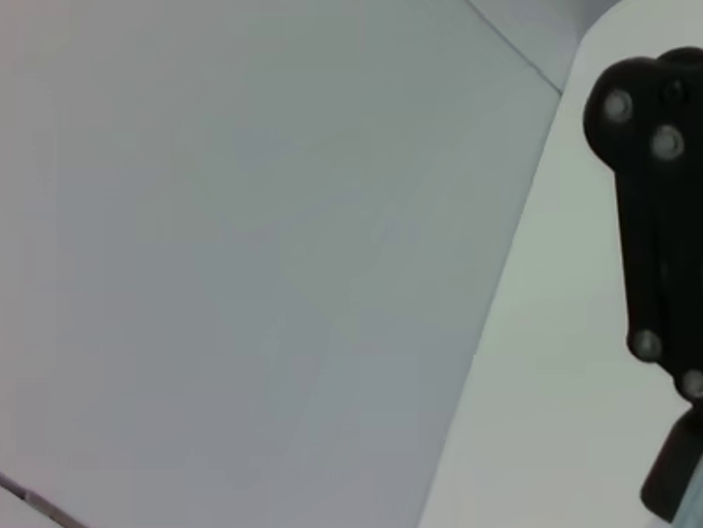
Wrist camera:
- the point at <170, 431> distance from lens: 43.8 cm
- the point at <357, 477> z-depth: 48.3 cm
- the point at <170, 431> / the point at <193, 264> distance: 7.0 cm
- the point at <689, 249> distance to camera: 12.9 cm
- the point at <279, 412> distance from viewpoint: 46.7 cm
- the point at <166, 241> observed depth: 45.1 cm
- viewer distance to the point at <207, 147>: 46.9 cm
